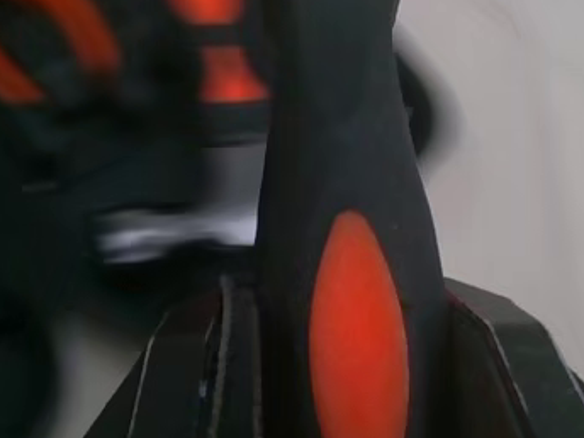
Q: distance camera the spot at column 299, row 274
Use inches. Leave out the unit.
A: 3.1
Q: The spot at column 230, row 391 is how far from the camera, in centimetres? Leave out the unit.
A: 6.8
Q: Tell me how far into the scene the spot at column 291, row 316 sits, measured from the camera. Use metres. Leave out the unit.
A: 0.078
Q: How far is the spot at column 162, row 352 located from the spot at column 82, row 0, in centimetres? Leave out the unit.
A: 20.3
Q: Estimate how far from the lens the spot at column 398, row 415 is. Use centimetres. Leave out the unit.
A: 7.4
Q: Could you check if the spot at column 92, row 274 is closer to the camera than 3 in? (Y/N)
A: N
